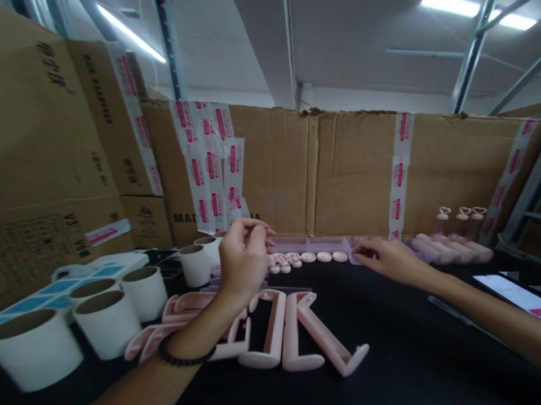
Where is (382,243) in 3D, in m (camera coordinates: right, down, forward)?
(0.186, 0.091, 0.271)

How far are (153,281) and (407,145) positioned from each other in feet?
2.122

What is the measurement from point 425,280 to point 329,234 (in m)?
0.330

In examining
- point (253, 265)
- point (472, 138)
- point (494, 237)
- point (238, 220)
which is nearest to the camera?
point (253, 265)

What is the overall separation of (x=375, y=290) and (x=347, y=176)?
38.3 cm

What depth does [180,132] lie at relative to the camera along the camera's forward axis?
0.484m

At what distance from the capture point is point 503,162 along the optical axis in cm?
39.2

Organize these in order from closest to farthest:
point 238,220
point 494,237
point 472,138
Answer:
point 238,220, point 472,138, point 494,237

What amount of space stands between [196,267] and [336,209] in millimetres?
372

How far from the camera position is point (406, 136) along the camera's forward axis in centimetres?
40.9

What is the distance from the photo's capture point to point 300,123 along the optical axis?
0.438m

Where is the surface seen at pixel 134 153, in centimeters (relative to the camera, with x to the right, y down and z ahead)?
(-30.5, -15.0, 51.5)

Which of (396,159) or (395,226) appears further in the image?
(395,226)

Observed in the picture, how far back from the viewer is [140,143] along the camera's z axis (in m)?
0.504

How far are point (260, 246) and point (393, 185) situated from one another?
44.1cm

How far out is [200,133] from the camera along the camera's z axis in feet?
1.568

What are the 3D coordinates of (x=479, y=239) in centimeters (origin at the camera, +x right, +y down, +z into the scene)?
(70.0, 16.5, 47.5)

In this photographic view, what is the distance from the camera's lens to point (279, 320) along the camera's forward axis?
0.917 ft

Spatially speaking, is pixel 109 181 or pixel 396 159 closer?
pixel 396 159

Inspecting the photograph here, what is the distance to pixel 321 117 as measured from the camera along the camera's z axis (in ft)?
1.405

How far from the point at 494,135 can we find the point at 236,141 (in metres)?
0.677

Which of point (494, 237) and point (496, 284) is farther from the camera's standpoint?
point (494, 237)

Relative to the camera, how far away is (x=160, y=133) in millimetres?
489
